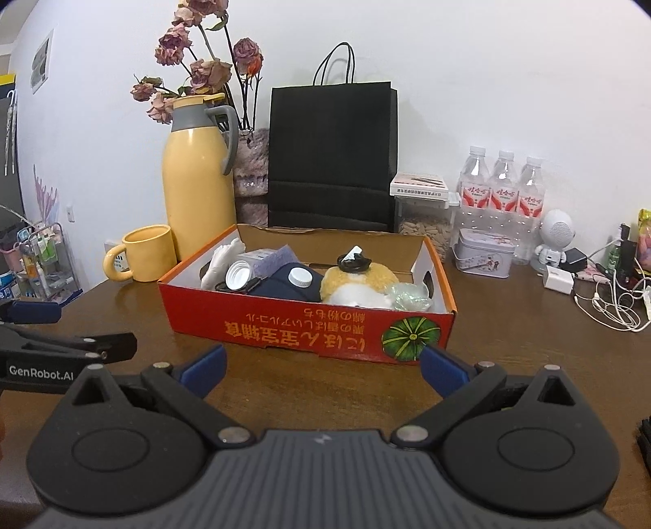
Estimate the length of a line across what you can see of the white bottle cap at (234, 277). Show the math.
Real span ~ 4.3 cm
Endpoints: (226, 286), (249, 263)
Span in pixels = sqrt((249 - 226)**2 + (286 - 263)**2) = 33 px
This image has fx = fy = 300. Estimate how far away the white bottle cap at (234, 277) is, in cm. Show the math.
Distance = focal length * real span / span in pixels = 300 * 4.3 / 33 = 39.1 cm
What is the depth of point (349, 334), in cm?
29.8
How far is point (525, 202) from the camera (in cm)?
49.6
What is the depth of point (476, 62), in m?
0.454
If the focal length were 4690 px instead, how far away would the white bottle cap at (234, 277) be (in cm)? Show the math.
Distance = focal length * real span / span in pixels = 4690 * 4.3 / 33 = 611.1 cm
